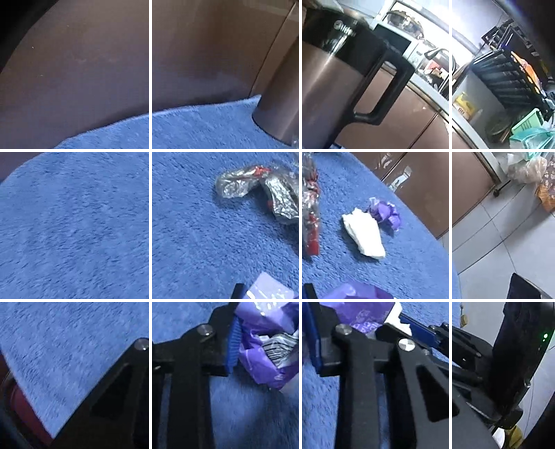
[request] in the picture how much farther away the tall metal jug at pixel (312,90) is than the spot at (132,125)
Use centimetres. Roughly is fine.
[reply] 5
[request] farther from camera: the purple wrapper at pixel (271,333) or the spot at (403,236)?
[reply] spot at (403,236)
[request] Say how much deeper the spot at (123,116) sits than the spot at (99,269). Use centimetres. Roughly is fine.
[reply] 10
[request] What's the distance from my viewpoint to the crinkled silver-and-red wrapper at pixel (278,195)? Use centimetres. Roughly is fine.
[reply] 18
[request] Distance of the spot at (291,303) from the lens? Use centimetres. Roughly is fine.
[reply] 10
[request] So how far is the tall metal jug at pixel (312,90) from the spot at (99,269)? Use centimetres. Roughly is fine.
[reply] 33
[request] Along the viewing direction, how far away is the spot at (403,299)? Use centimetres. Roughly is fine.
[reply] 22
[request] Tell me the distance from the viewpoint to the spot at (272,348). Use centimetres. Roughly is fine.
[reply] 9
